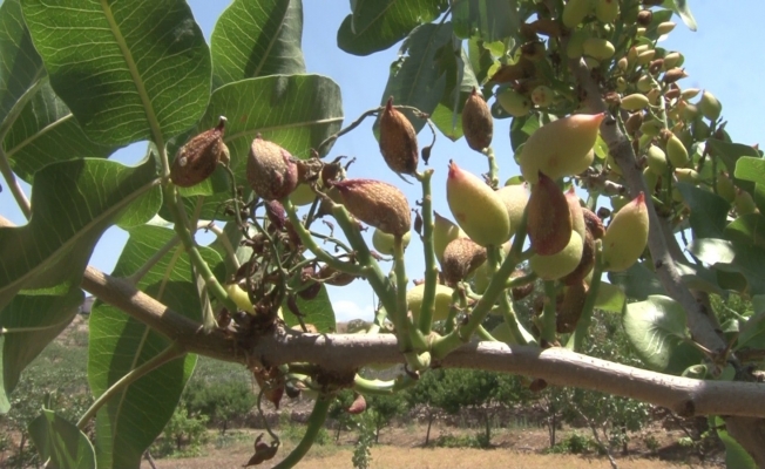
**Question:** What's the grasp width for the unripe green pistachio @ 473,199 in centimetres?
**Answer:** about 1.2 cm

**Question:** Teleop here, how wide is the pistachio fruit @ 548,217 so I can set the jaws in centimetres?
**Answer:** about 1.0 cm

**Question:** Pick the nearer of the large green leaf @ 276,114 and the pistachio stem @ 428,256.
**Answer:** the pistachio stem

